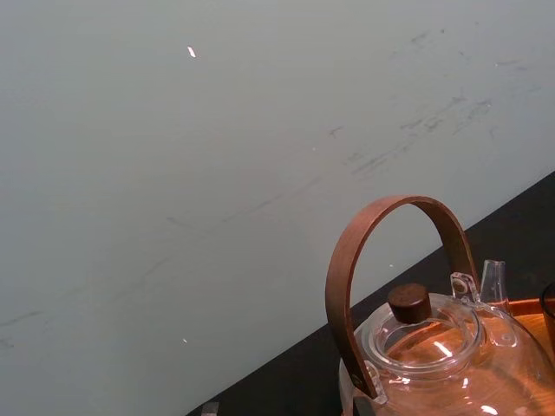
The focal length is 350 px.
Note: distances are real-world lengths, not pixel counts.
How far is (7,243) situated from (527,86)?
69.1cm

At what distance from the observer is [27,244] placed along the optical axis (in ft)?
1.162

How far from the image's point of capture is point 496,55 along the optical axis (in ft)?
1.537

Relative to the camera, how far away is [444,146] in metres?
0.471

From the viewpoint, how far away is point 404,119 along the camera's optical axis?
17.58 inches

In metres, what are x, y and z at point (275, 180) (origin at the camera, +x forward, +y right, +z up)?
(0.410, -0.006, 0.033)

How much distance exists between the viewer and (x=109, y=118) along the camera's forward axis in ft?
1.158

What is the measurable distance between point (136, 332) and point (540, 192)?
588mm

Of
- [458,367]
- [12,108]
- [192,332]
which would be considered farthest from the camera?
[192,332]

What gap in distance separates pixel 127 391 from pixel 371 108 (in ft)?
1.497

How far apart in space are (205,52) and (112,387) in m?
0.399

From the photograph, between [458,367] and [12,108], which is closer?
[458,367]

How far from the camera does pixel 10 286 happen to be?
35.8 cm

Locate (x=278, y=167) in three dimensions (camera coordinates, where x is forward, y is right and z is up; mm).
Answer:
(409, -2, 48)

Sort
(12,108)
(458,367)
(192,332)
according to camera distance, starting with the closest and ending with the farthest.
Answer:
(458,367)
(12,108)
(192,332)

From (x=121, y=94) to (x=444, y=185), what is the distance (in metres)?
0.423

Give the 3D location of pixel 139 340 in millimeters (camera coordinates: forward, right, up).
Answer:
(401, -166, -155)

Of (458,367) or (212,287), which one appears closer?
(458,367)

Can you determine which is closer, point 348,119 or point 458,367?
point 458,367

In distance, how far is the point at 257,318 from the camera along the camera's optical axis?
1.429 ft

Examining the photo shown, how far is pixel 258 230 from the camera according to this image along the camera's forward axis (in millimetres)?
415

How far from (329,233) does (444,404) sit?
0.261m

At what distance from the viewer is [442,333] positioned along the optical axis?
218 mm
